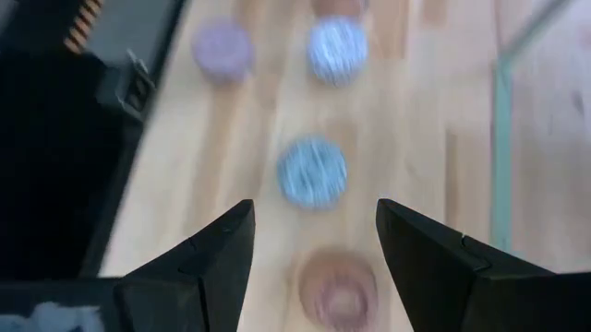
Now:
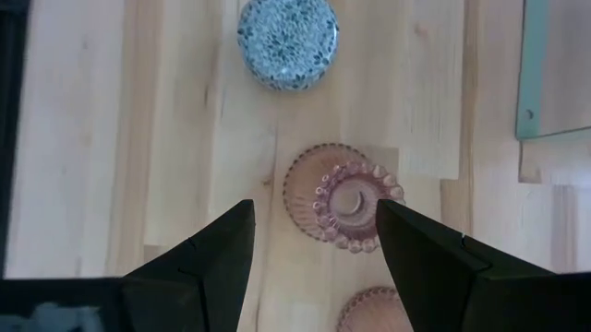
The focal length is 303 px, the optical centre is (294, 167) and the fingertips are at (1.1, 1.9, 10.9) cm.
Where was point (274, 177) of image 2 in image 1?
[294, 276]
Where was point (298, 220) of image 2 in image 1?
[307, 310]
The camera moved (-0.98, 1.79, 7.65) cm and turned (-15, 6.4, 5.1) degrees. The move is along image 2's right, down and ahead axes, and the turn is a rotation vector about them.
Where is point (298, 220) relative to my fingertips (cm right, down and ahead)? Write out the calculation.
Match in image 1: (307, 310)
Lens distortion: small, but there's too little parallax to triangulate reliably
Depth ≈ 21.5 cm
Right of the camera = (x − centre x) × depth / focal length = (298 − 294) × 21.5 / 303 = 0.3 cm
Down from the camera = (y − centre y) × depth / focal length = (220 − 167) × 21.5 / 303 = 3.8 cm
Offset = (right, down, depth) − fingertips = (0.3, 3.8, 21.5) − (1.1, 1.9, 10.9) = (-0.8, 1.9, 10.6) cm
Between the fingers? no
